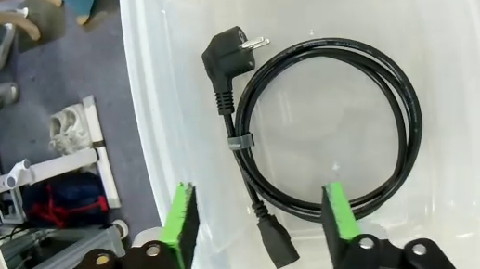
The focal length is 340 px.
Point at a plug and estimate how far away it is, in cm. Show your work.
Position in the image: (227, 57)
Edges: (201, 55), (239, 74)
Size in pixels = √((239 - 201)² + (74 - 55)²) = 42 px
Physical size ≈ 3.3 cm
Distance from the camera = focal length × physical size / size in pixels = 340 × 3.3 / 42 = 26.7 cm
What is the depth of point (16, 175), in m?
0.833
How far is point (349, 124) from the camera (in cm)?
27.0
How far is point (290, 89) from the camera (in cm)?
27.8
